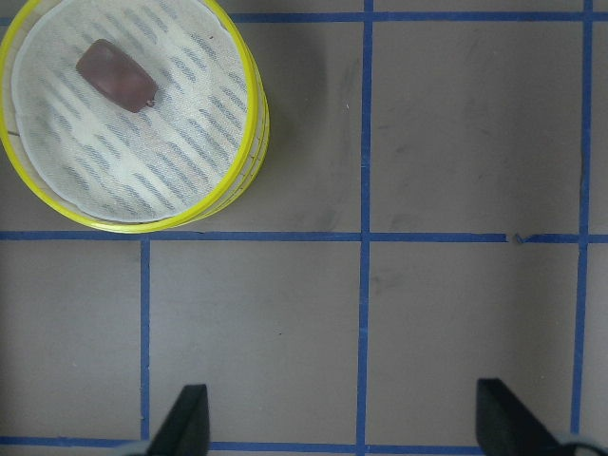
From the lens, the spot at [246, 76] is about 353 mm away.
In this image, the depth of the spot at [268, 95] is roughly 476 mm.
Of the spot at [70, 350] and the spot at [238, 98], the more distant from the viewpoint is the spot at [70, 350].
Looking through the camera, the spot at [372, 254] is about 480 mm away.
